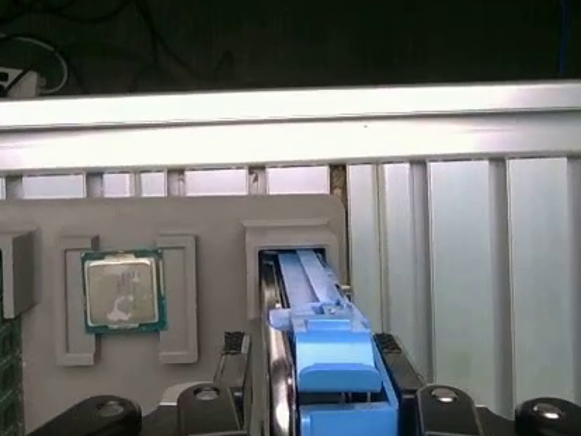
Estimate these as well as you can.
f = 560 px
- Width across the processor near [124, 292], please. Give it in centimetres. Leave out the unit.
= 3.7
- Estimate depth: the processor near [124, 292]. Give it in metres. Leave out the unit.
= 0.251
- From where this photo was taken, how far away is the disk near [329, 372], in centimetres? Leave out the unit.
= 11.5
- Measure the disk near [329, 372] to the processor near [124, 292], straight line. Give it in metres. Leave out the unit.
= 0.158
